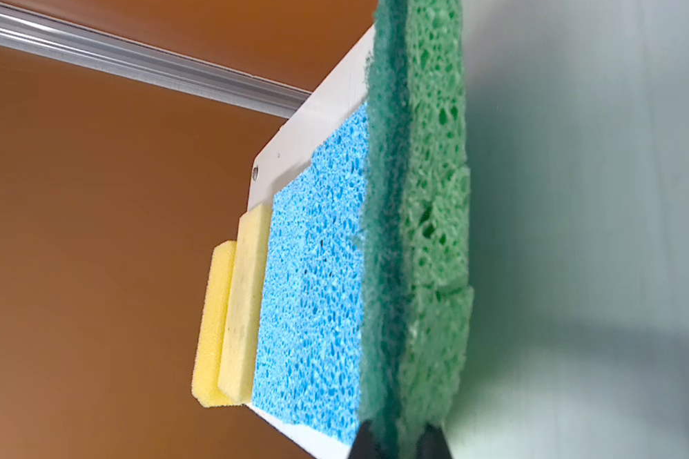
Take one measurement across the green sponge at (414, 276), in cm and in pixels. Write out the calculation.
Physical size ≈ 2.0 cm
Opposite edges: (364, 276), (468, 278)
Size in pixels = √((468 − 364)² + (278 − 276)²) = 104 px
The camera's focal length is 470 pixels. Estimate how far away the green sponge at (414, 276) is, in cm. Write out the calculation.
Distance from the camera = focal length × physical size ÷ size in pixels = 470 × 2.0 ÷ 104 = 9.0 cm
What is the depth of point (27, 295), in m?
0.63
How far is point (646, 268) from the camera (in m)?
0.09
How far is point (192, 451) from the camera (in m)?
0.70
